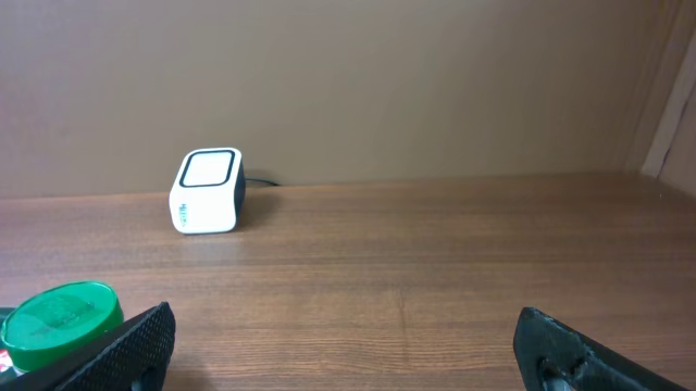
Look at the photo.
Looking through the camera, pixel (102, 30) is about 0.522 meters away.
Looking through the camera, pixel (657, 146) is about 0.611 meters away.
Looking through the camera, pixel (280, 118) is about 0.589 meters away.
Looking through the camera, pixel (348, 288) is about 0.386 meters away.
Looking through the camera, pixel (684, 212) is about 0.504 meters away.
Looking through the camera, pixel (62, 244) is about 0.490 meters away.
